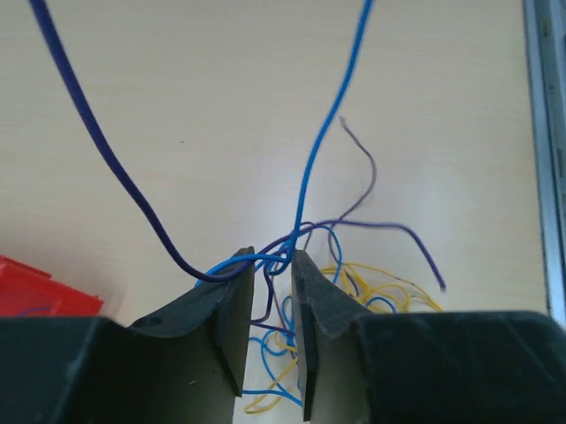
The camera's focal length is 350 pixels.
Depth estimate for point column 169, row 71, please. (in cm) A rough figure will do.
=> Maybe 37 cm.
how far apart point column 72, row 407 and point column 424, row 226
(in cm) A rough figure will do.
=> roughly 28 cm
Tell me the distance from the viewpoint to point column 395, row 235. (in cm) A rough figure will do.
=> Roughly 28 cm.
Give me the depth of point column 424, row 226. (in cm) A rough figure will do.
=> Point column 424, row 226 sits about 28 cm away.
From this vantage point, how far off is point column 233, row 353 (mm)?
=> It's about 100 mm away.
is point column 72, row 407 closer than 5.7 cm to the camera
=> Yes
